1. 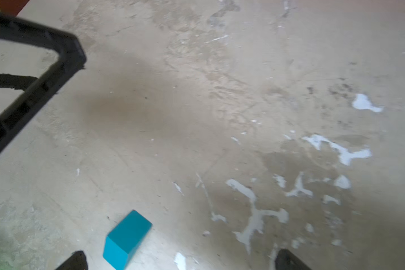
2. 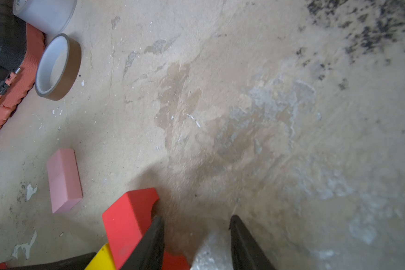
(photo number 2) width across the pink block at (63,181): 3.5cm.
